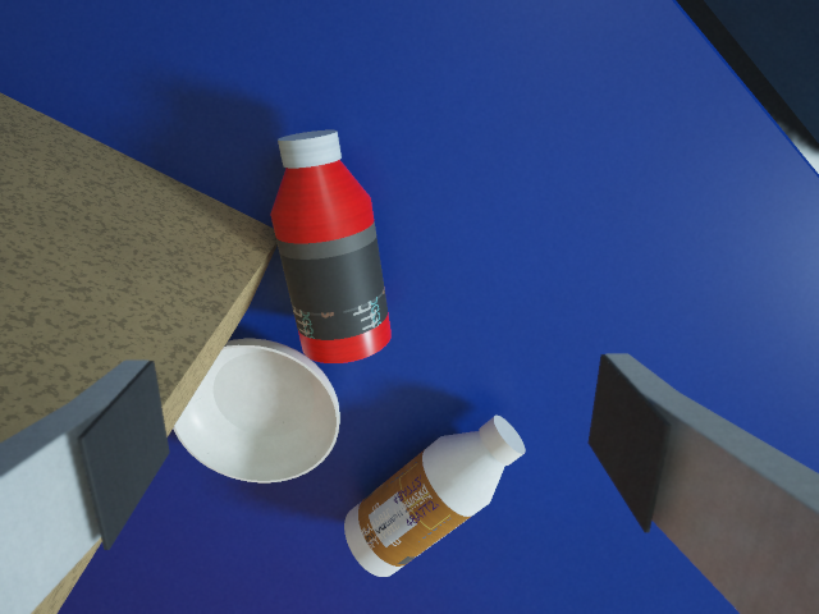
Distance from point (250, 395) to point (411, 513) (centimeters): 13.4
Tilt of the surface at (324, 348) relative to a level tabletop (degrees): 19
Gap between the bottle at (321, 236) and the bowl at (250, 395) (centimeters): 1.0
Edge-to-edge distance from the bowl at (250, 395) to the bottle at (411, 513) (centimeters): 4.9
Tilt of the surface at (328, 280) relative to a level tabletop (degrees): 3
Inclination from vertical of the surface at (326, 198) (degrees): 54
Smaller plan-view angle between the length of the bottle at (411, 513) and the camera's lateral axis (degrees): 46
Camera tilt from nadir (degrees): 26
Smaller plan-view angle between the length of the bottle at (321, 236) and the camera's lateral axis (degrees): 83
